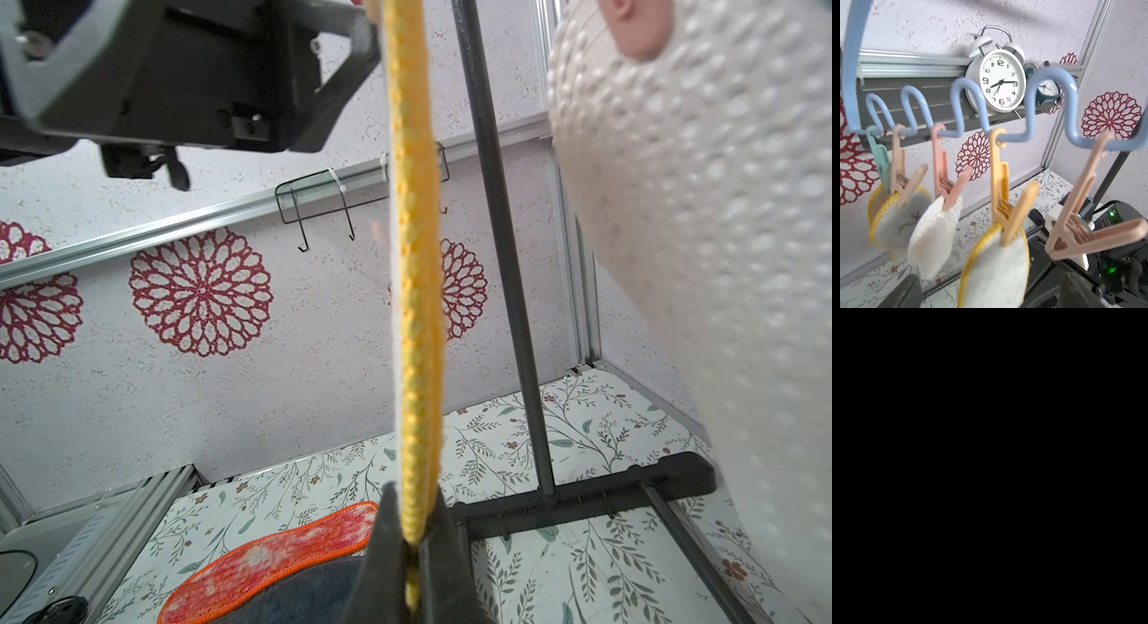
Input: Sideways, where's the orange plastic clothespin at 1003,181 compared to the fingertips?
Output: right by 0.5 centimetres
Input: How much farther forward along the gripper's axis is the orange plastic clothespin at 1003,181 than the fingertips?
Output: roughly 6.6 centimetres
Input: Tell me whether the orange plastic clothespin at 1003,181 is above or below the gripper axis in the wrist view, and how far.
Output: up by 1.7 centimetres
